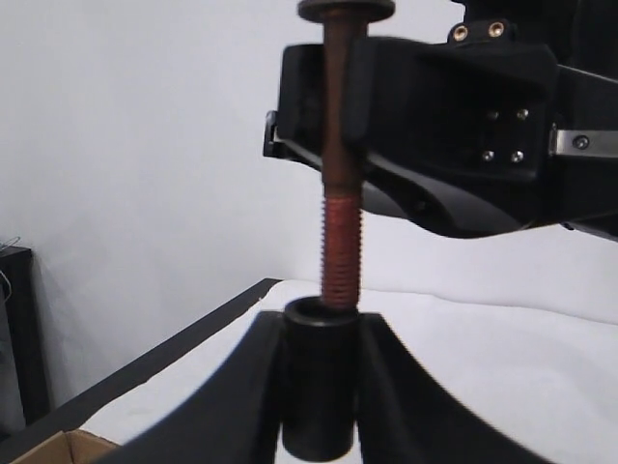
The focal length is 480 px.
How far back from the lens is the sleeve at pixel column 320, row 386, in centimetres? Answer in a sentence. The sleeve at pixel column 320, row 386 is at a depth of 10.2 cm.
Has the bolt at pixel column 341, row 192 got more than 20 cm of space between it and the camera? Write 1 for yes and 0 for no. 0
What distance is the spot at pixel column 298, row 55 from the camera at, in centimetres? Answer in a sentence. Looking through the camera, the spot at pixel column 298, row 55 is about 10.3 cm away.
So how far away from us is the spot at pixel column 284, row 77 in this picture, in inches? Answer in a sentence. Along the camera's viewing axis, the spot at pixel column 284, row 77 is 4.1 in out.
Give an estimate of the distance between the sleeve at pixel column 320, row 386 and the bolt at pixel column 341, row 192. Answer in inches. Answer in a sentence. The sleeve at pixel column 320, row 386 and the bolt at pixel column 341, row 192 are 1.6 in apart.
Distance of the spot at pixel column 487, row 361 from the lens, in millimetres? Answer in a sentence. The estimated depth of the spot at pixel column 487, row 361 from the camera is 616 mm.
